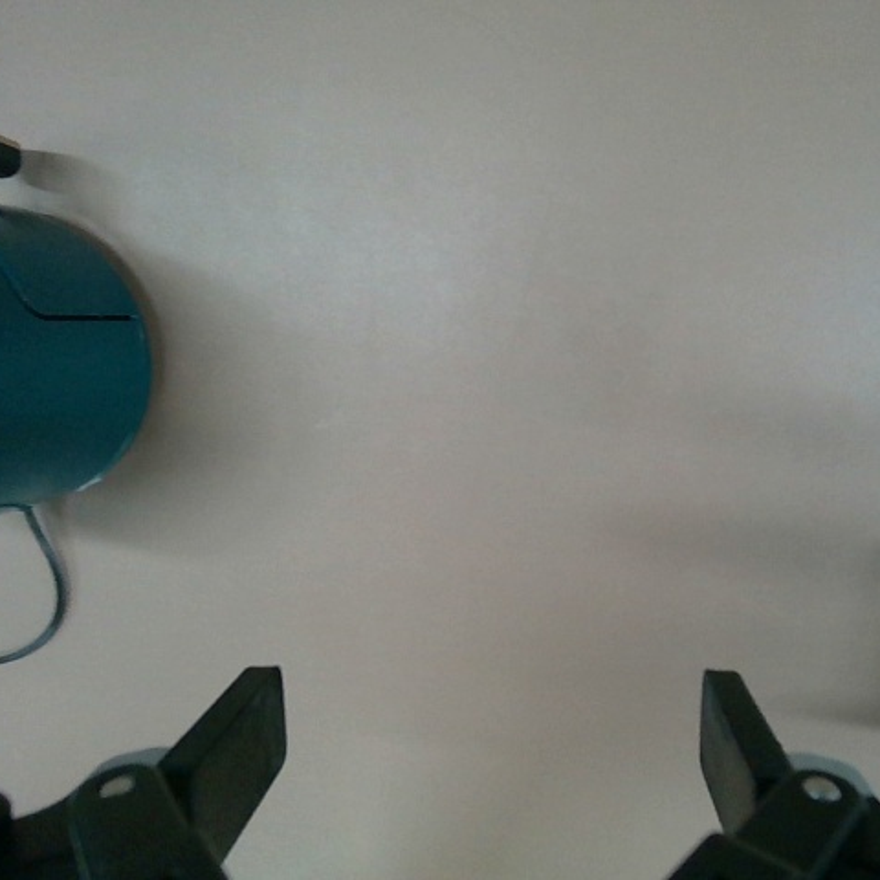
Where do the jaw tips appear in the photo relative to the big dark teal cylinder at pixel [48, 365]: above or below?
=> below
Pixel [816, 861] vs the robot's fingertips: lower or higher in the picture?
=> lower
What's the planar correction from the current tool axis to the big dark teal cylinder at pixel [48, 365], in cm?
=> left: 30.5 cm, up: 8.9 cm
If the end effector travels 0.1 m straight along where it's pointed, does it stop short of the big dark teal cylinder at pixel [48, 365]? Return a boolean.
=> true
